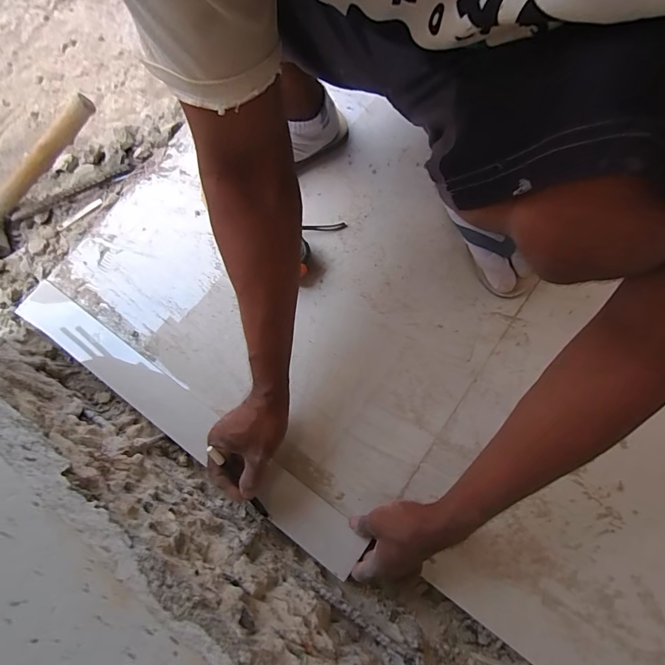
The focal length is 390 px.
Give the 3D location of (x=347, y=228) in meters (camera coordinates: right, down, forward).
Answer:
(0.023, -0.155, 0.591)

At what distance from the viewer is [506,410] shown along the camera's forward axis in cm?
49.4

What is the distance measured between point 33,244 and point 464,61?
72.3 centimetres

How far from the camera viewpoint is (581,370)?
29.4cm

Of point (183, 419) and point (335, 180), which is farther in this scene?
point (335, 180)

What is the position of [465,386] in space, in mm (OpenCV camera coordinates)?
(179, 74, 513)

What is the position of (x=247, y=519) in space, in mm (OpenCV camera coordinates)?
(-105, 233, 475)

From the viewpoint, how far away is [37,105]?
834 millimetres

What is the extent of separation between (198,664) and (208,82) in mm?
357

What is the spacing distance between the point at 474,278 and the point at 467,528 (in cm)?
33.5

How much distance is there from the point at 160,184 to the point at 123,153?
0.501 feet

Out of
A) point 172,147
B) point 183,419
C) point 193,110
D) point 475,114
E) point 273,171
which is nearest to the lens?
point 475,114

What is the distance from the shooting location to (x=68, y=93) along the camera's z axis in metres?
0.836

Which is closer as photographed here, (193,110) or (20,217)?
(193,110)

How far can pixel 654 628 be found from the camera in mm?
408

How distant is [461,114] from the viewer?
0.265 m

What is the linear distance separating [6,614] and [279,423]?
0.279m

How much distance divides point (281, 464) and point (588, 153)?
1.461ft

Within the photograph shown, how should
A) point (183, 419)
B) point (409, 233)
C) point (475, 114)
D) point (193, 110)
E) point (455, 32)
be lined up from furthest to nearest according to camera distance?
1. point (409, 233)
2. point (183, 419)
3. point (193, 110)
4. point (475, 114)
5. point (455, 32)

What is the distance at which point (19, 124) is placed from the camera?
81.7 cm

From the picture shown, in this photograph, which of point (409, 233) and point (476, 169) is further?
point (409, 233)

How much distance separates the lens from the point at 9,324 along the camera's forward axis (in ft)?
2.058

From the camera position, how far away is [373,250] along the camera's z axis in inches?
22.82
